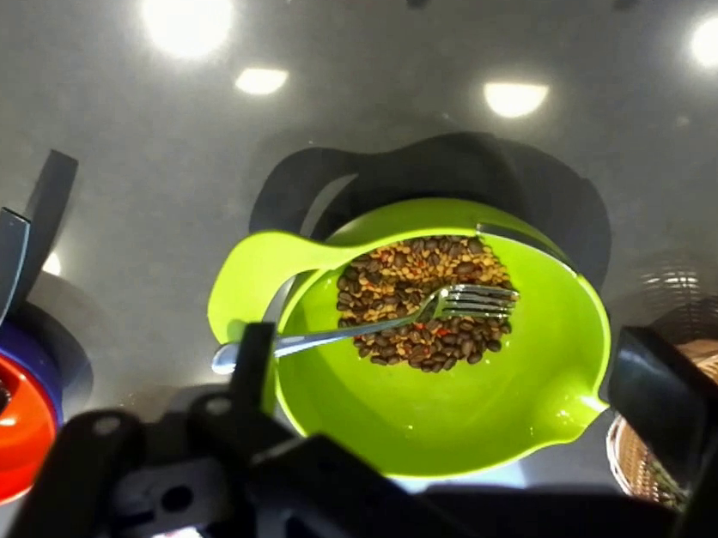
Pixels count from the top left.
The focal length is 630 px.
How much distance separates the camera from the point at column 226, row 87? A rough figure will do.
Answer:
about 36 centimeters
Is the point at column 115, row 171 out past 90 centimeters from the camera?
Answer:
nope
Can you tell me whether the point at column 143, row 123 or the point at column 209, row 426 is closer to the camera?
Answer:
the point at column 209, row 426
In three-dimensional space, how far apart are the point at column 115, row 171 and the point at column 226, row 87? A rough figure will do.
Answer:
about 9 centimeters
